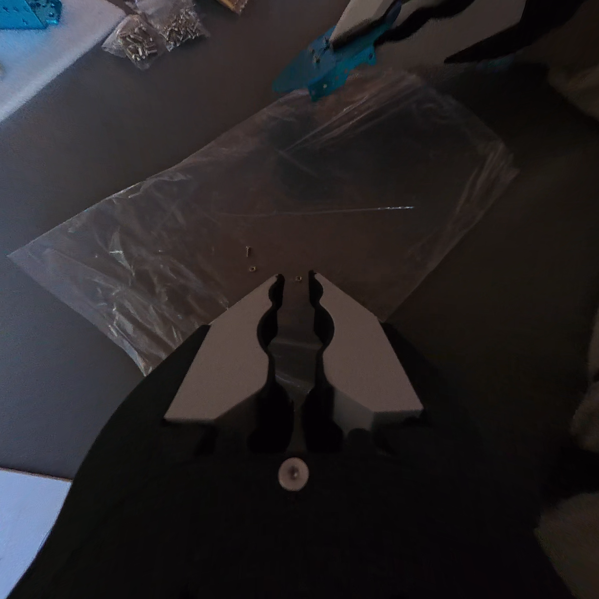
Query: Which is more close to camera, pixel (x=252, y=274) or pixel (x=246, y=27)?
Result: pixel (x=252, y=274)
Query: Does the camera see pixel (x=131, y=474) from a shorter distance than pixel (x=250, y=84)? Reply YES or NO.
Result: YES
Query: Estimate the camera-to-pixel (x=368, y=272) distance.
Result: 171 millimeters
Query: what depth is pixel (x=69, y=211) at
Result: 170 millimeters
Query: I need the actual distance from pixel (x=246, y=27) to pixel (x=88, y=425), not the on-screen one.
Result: 325 millimeters
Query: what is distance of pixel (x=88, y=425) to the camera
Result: 140 millimeters
